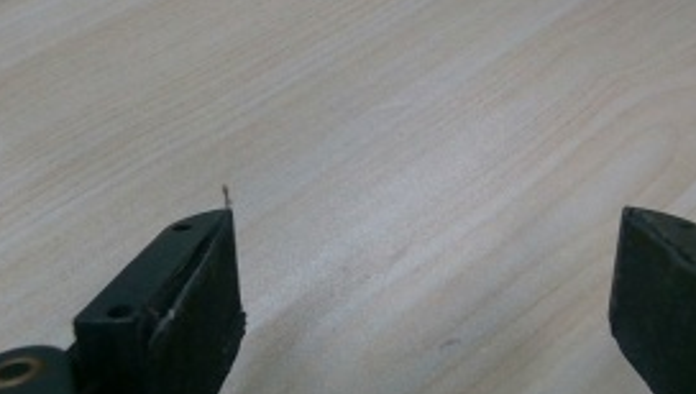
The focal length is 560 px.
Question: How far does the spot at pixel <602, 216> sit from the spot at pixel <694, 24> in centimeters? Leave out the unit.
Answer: 8.1

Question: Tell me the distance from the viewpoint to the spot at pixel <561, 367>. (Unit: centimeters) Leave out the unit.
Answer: 11.6

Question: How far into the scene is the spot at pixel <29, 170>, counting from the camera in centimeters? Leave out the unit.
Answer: 14.1

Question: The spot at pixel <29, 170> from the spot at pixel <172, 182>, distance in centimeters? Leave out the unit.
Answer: 3.6

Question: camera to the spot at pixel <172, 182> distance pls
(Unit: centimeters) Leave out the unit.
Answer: 13.9

